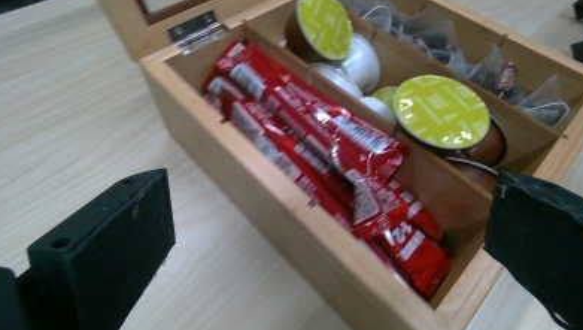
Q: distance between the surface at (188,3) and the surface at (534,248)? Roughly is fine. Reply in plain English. It comes to 9 inches.
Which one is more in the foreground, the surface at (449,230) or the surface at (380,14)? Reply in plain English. The surface at (449,230), by the look of it.
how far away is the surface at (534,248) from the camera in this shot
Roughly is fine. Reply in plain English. I'd estimate 3 inches.
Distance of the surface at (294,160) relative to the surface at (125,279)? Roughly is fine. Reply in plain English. It comes to 4 inches.
